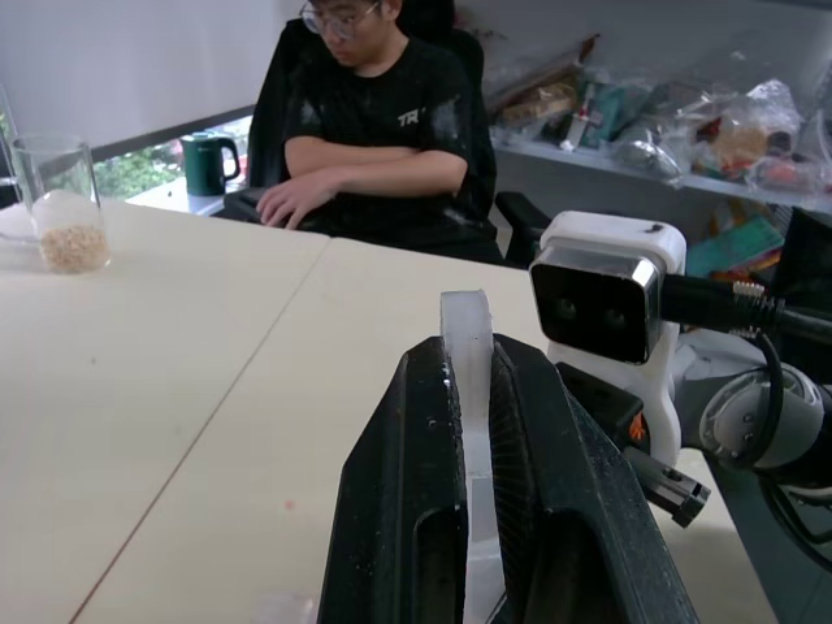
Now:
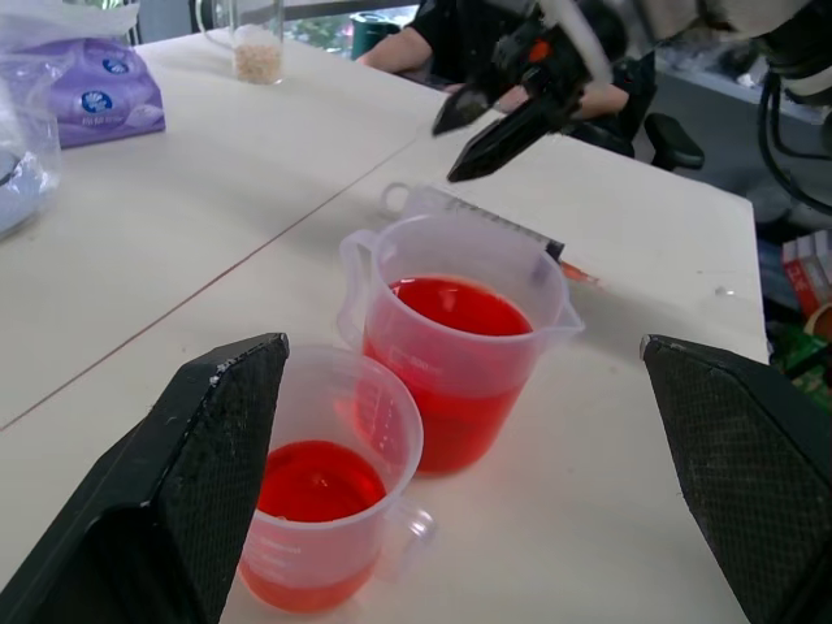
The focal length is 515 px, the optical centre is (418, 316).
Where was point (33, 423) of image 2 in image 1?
out of view
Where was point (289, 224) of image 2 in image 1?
[159, 500]
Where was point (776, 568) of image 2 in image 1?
on the gripper
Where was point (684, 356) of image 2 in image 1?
on the gripper
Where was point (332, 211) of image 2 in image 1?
[212, 456]
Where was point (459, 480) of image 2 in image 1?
out of view
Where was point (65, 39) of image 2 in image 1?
out of view
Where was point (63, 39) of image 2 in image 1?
out of view
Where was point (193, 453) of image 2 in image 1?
on the gripper
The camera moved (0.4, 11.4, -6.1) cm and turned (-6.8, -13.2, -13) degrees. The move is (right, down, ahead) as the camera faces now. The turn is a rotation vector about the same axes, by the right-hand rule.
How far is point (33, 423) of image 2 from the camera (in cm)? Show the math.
Same point in image 1: out of view, so can't triangulate
Estimated depth: about 24.8 cm
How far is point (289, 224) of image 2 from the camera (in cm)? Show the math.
Same point in image 1: (159, 500)
Lens distortion: small
Corrected for the turn = (159, 500) rotated by (6.8, 13.2, 13) degrees = (275, 379)
Parallax in y = 379 - 224 = 155 px
Pixels from centre = 379 - 316 = 63 px
Depth = (focal length * move down - pixels from centre * move ahead) / parallax = (515 * 11.4 - 63 * (-6.1)) / 155 = (5871 - (-384.3)) / 155 = 6255.3 / 155 = 40.4 cm
